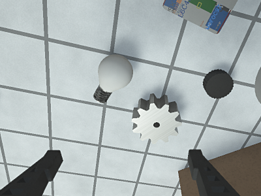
- the gear at column 156, row 115 L/R of the jaws: right
- the bulb at column 112, row 76 offset from the jaw tips along pointing direction (centimetres): 5.1
- gripper approach offset of the gear at column 156, row 115 (centimetres): 6.1
- the cap at column 218, row 83 fingertip range (centimetres): 10.8
- the bulb at column 112, row 76 side relative to gripper (left/right): left
- Aim at the bulb at column 112, row 76 image vertical direction: up
